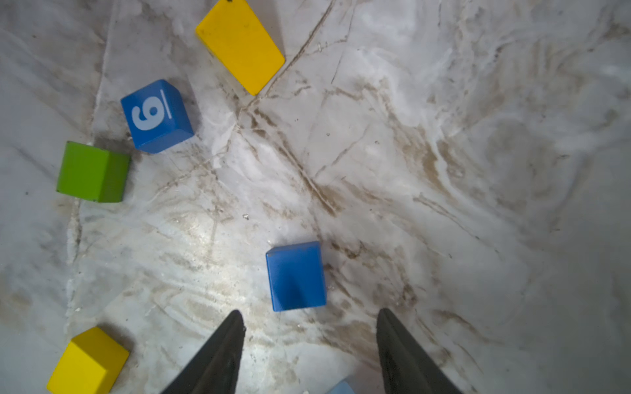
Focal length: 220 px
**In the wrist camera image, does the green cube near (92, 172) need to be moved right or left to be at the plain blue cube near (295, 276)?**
right

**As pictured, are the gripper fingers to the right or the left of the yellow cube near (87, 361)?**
right

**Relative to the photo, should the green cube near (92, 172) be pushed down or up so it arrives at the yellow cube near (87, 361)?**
down

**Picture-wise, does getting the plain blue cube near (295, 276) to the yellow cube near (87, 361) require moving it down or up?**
down

